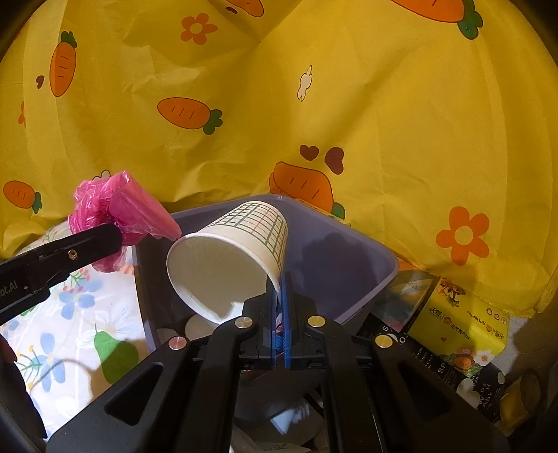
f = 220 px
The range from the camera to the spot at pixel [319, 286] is 30 centimeters.
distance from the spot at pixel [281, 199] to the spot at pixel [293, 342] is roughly 27 centimeters
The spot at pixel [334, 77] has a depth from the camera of 27 centimeters.
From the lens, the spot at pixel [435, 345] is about 20 centimeters away.
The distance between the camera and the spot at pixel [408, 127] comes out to 23 centimeters.
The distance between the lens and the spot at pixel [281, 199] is 33 centimeters.
